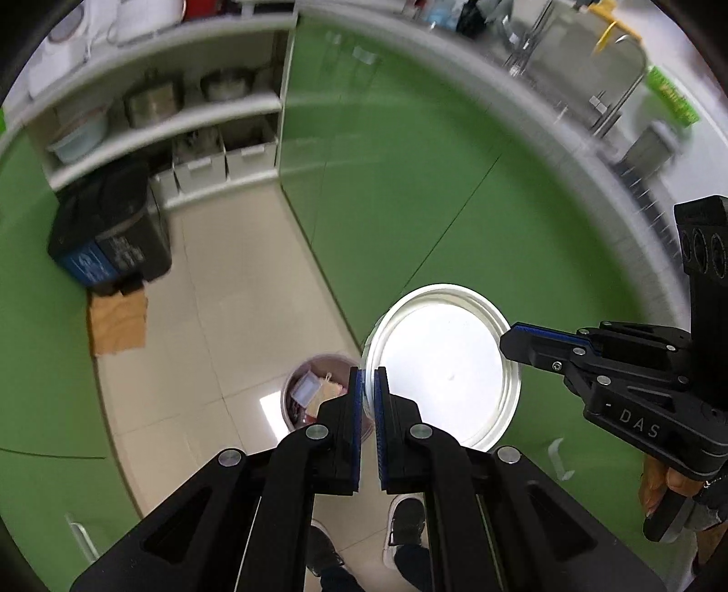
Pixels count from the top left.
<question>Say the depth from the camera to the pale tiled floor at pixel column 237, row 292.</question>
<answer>0.892 m</answer>
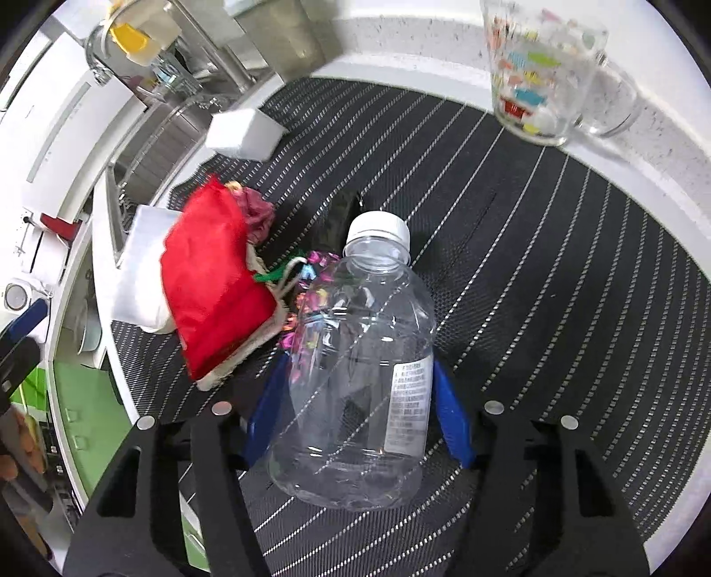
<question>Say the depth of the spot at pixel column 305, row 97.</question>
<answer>0.253 m</answer>
